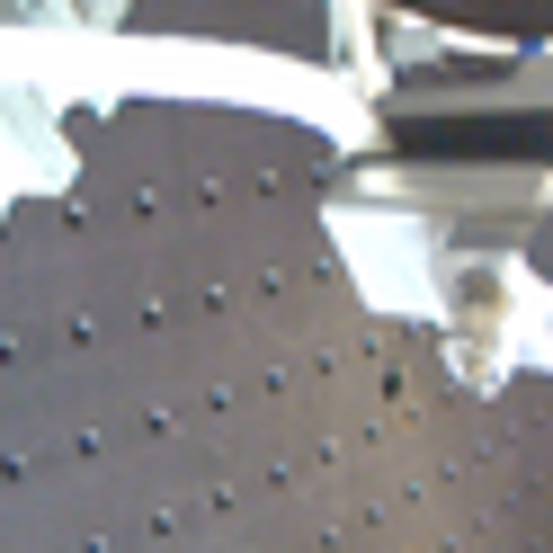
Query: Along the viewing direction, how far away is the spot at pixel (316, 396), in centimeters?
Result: Roughly 32.4 cm.
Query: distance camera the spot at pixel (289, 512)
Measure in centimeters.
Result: Roughly 31.8 cm.
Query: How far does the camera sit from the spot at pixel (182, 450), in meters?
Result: Roughly 0.283 m.
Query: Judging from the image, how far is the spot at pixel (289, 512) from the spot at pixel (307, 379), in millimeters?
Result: Roughly 35 mm.
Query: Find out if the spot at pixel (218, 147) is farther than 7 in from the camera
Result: Yes.
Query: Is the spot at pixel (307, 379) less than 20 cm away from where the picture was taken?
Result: No.
